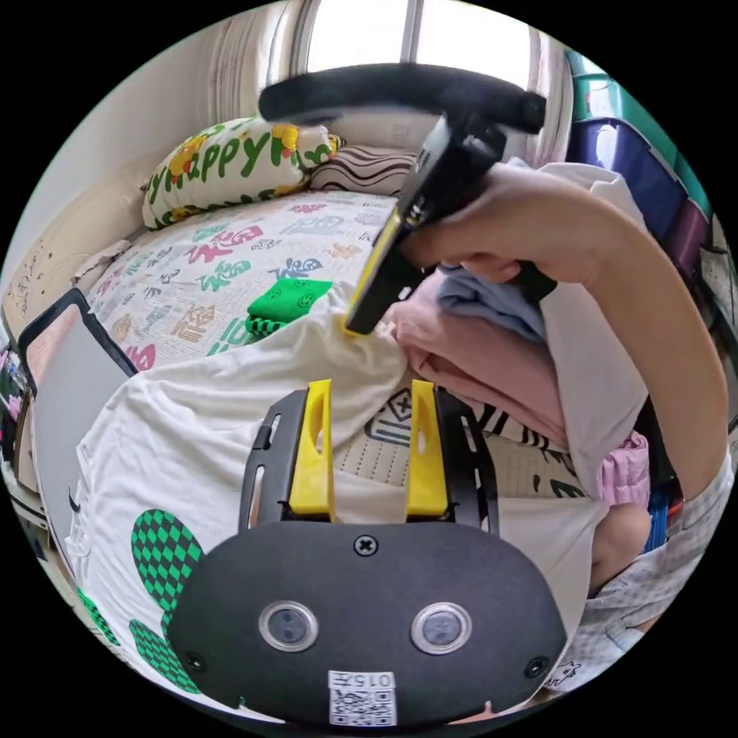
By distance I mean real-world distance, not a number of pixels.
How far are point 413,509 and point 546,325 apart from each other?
0.592 feet

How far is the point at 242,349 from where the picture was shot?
0.695 feet

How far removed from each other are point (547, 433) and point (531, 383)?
0.066m

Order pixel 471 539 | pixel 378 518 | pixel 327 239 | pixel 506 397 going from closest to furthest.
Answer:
pixel 471 539 → pixel 378 518 → pixel 506 397 → pixel 327 239

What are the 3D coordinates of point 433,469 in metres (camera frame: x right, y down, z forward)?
(0.023, 0.034, 0.072)

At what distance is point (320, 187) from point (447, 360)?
0.965 meters

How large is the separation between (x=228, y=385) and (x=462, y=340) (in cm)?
23.2

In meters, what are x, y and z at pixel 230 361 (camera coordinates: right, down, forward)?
(-0.154, -0.016, 0.207)

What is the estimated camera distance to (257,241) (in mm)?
378

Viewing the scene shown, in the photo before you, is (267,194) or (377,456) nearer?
(377,456)

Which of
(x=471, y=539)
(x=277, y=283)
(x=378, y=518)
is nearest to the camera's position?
(x=471, y=539)

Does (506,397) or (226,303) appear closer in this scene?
(506,397)

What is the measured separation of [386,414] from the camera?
19.6 centimetres

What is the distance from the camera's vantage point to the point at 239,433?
16.5cm

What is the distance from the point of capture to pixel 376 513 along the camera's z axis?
14.7cm

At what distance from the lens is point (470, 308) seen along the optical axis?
18.5 cm

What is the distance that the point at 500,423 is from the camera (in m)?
0.190

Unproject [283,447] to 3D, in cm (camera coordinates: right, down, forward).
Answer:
(-3.5, 2.8, 7.9)

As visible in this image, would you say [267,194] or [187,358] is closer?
[187,358]

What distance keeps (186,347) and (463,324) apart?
32.8 cm

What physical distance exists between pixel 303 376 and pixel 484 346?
0.173 meters

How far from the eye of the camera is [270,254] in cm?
34.2

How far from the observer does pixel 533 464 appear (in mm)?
175
